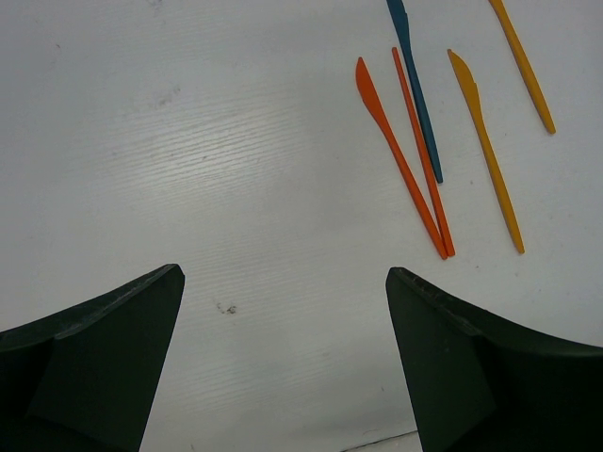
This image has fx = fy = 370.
**Would the blue knife at (415, 87) have to move rightward in the picture to reach its centre?**
no

**Suppose a sheet of paper hides the photo's right half. Would most of the thin red handle at (421, 151) be hidden?**
yes

